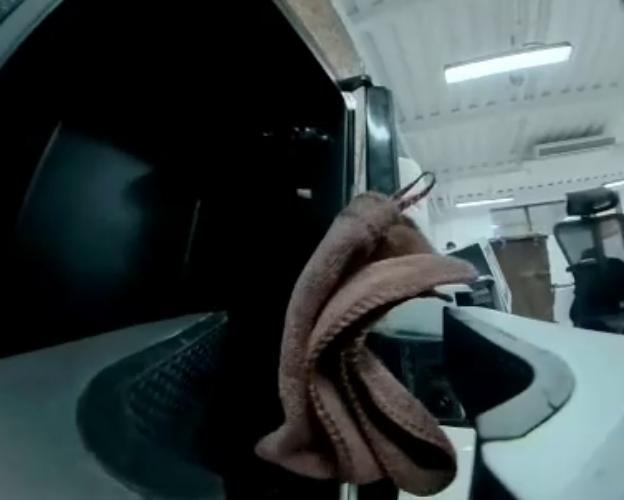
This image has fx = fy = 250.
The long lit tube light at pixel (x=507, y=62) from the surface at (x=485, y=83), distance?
70 cm

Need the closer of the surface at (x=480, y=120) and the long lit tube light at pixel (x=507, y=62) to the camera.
the long lit tube light at pixel (x=507, y=62)

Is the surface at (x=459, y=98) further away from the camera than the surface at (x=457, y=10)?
yes

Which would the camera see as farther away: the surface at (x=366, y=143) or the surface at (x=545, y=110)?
the surface at (x=545, y=110)

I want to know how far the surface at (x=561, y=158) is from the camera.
246 cm

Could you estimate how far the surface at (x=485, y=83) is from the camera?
187 cm

